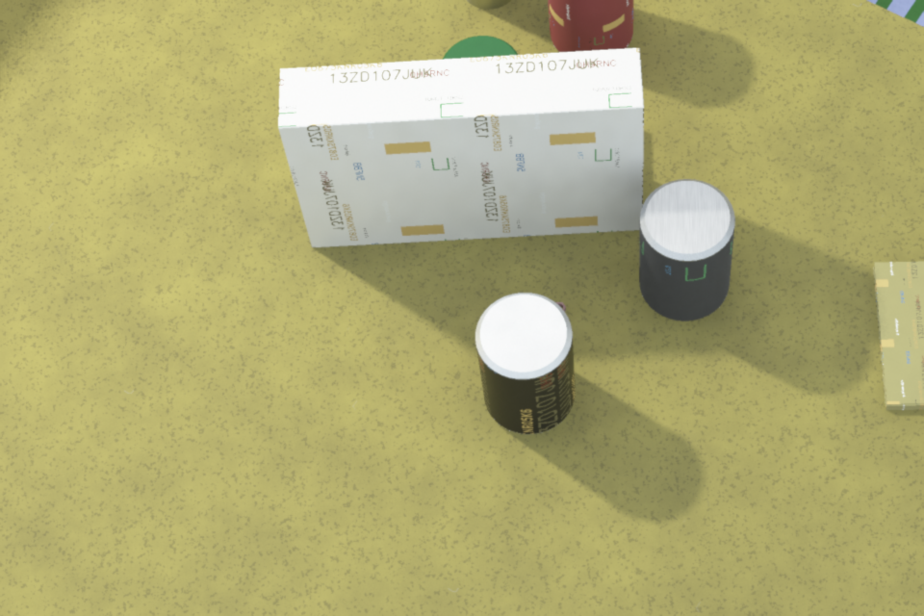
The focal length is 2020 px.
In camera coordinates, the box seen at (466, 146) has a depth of 1.58 m.
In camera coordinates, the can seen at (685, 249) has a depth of 1.56 m.
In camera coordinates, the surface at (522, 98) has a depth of 1.55 m.
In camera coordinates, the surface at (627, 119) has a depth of 1.55 m.
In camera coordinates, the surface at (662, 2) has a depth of 1.81 m.
